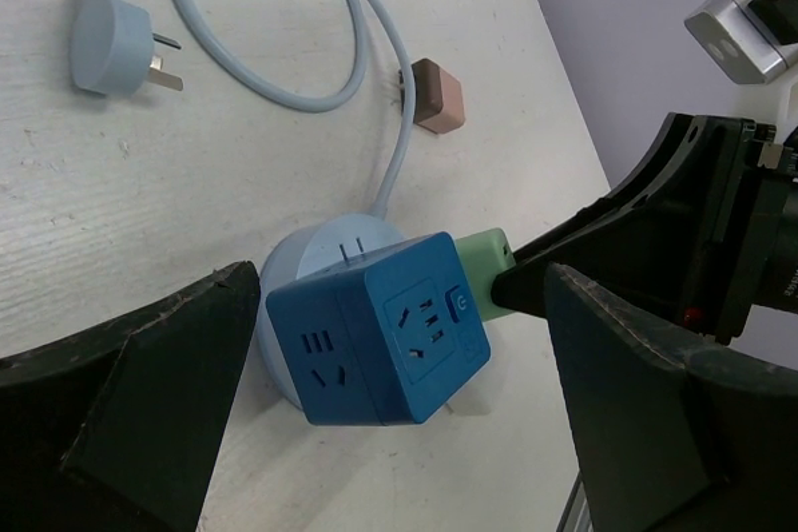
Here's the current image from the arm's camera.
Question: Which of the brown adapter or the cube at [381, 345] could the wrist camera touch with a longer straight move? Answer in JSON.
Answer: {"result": "the brown adapter"}

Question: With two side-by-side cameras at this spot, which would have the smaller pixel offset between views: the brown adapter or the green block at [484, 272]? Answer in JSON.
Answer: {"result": "the brown adapter"}

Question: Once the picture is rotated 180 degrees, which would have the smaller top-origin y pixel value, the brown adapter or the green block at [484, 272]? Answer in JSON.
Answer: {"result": "the green block"}

